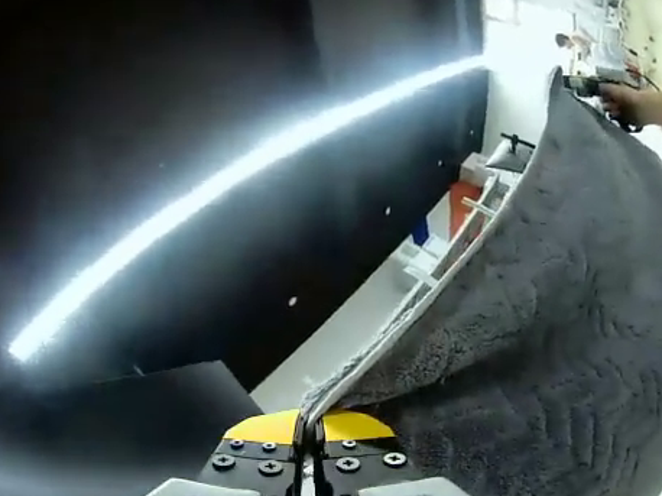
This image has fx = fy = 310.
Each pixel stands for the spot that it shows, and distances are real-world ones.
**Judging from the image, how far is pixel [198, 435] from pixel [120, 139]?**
~5.0 ft

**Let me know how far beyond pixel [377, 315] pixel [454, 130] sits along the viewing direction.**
~3.2 ft

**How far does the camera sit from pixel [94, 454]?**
~0.9 ft

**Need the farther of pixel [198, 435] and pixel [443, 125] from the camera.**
pixel [443, 125]

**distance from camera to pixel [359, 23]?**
~7.2 ft

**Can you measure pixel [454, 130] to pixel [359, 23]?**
~9.3 ft

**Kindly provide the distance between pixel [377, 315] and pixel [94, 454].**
~10.9 ft

